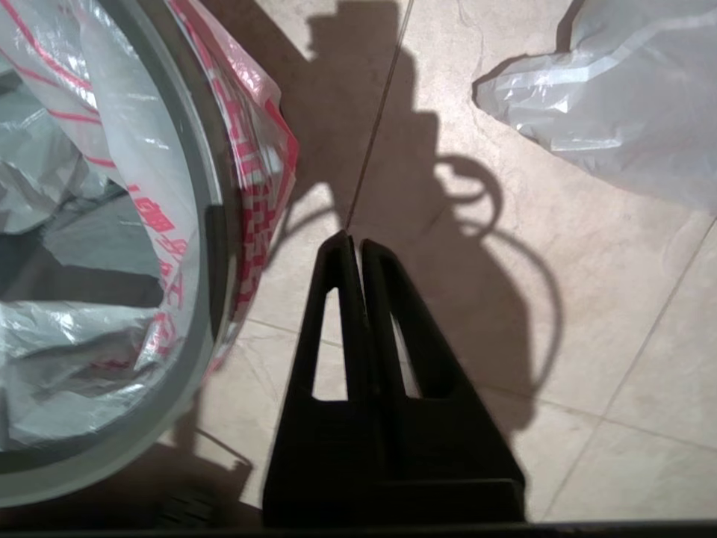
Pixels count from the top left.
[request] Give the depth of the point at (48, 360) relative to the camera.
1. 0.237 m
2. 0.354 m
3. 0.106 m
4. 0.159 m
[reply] 1.
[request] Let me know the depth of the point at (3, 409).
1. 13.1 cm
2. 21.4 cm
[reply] 2.
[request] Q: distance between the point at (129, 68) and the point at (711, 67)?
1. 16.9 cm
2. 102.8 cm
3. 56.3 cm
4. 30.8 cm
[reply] 4.
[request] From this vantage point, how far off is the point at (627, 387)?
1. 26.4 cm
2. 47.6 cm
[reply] 2.
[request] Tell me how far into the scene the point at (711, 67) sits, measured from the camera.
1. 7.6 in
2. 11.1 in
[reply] 2.
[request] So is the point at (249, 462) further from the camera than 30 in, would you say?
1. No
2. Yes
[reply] 1.
